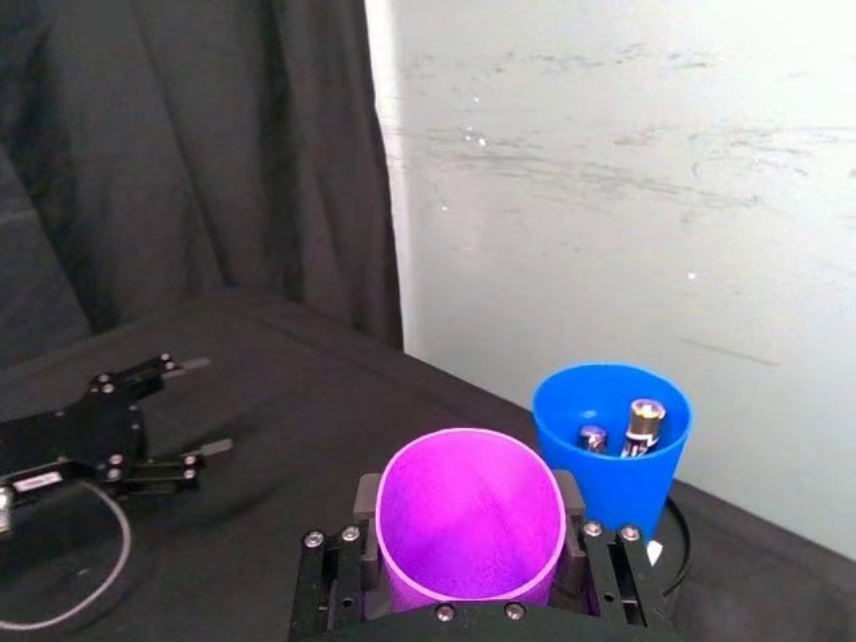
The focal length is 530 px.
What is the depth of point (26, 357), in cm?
68.7
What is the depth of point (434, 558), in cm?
17.3
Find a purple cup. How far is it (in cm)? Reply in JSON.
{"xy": [471, 508], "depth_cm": 17.0}
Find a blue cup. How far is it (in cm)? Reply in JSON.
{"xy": [625, 491], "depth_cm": 20.1}
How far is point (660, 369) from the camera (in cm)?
72.1
